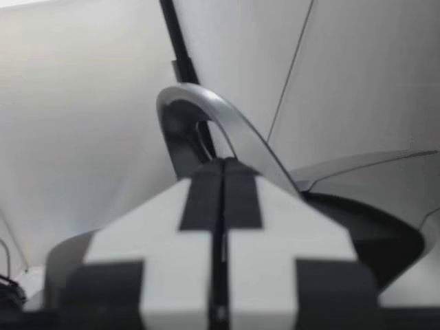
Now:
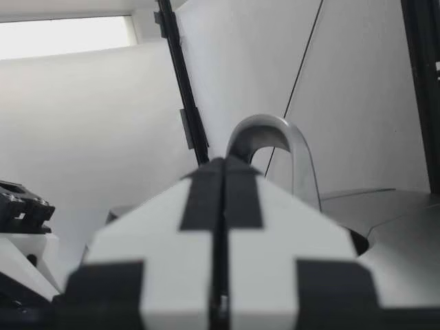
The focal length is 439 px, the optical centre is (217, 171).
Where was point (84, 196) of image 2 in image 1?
[73, 161]
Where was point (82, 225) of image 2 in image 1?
[72, 192]
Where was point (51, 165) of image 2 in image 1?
[33, 128]
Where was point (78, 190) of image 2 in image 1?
[66, 154]
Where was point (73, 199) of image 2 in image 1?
[61, 164]
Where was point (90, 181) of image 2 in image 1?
[78, 143]
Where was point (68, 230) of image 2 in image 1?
[58, 198]
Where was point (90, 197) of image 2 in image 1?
[79, 161]
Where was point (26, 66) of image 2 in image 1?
out of view
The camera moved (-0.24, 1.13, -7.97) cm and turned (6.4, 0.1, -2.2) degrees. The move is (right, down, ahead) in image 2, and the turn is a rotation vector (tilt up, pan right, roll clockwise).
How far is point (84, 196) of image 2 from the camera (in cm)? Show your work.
Match in image 1: (73, 161)
Lens distortion: small
With the camera's turn undone = (73, 161) rotated by (-6.4, -0.1, 2.2) degrees = (71, 205)
Parallax in x = 71 − 84 = -13 px
Pixels from centre = 71 − 217 = -146 px
Depth = (focal length × move right − pixels from centre × move ahead) ÷ parallax = (439 × (-0.24) − (-146) × (-7.97)) ÷ (-13) = (-105.36 − 1163.62) ÷ (-13) = -1268.98 ÷ (-13) = 97.6 cm
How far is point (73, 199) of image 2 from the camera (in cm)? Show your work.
Match in image 1: (61, 164)
Lens distortion: small
With the camera's turn undone = (61, 164) rotated by (-6.4, -0.1, 2.2) degrees = (59, 207)
Parallax in x = 59 − 73 = -14 px
Pixels from centre = 59 − 217 = -158 px
Depth = (focal length × move right − pixels from centre × move ahead) ÷ parallax = (439 × (-0.24) − (-158) × (-7.97)) ÷ (-14) = (-105.36 − 1259.26) ÷ (-14) = -1364.62 ÷ (-14) = 97.5 cm
